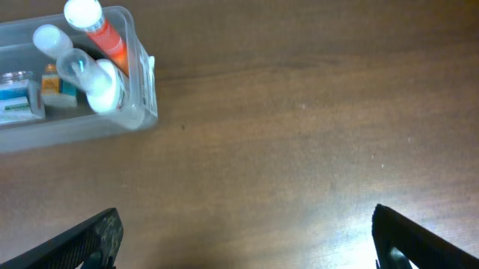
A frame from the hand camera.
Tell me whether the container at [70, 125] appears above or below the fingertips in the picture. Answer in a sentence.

The container at [70, 125] appears above the fingertips in the picture.

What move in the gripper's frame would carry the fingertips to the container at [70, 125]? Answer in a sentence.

Move the gripper 19.1cm to the left, 3.5cm down and 18.0cm forward.

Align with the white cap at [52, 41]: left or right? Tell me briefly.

Confirmed: left.

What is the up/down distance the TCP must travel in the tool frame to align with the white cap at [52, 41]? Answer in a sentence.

Jog 5.4cm up.

